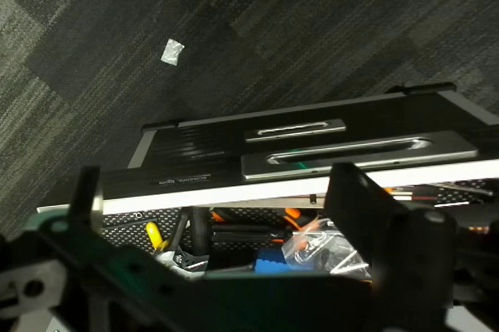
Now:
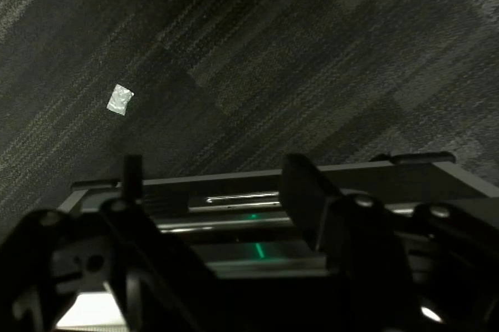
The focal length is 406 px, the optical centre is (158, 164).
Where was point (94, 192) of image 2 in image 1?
[160, 132]
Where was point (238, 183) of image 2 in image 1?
[280, 117]
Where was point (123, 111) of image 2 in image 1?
[175, 62]
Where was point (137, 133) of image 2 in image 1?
[188, 80]
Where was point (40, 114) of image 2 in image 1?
[103, 68]
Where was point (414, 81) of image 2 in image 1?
[427, 21]
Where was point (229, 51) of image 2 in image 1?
[266, 4]
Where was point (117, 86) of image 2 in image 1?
[170, 40]
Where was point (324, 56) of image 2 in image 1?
[349, 3]
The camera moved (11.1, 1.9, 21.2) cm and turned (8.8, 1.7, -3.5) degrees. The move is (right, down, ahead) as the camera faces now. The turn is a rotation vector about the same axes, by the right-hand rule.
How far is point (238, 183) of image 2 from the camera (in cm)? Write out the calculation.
Match in image 1: (280, 117)
Lens distortion: small
Without the rotation = (280, 117) rotated by (-8.8, -1.7, 3.5) degrees = (267, 187)
Disparity in x = 267 - 238 = 29 px
Pixels from centre = 267 - 158 = 109 px
Depth = (focal length · move right - pixels from centre · move ahead) / disparity = (406 · 11.1 - 109 · 21.2) / 29 = (4506.6 - 2310.8) / 29 = 2195.8 / 29 = 75.7 cm
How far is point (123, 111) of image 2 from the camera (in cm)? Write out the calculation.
Match in image 1: (175, 62)
Lens distortion: small
Without the rotation = (175, 62) rotated by (-8.8, -1.7, 3.5) degrees = (167, 127)
Disparity in x = 167 - 123 = 44 px
Pixels from centre = 167 - 158 = 9 px
Depth = (focal length · move right - pixels from centre · move ahead) / disparity = (406 · 11.1 - 9 · 21.2) / 44 = (4506.6 - 190.8) / 44 = 4315.8 / 44 = 98.1 cm
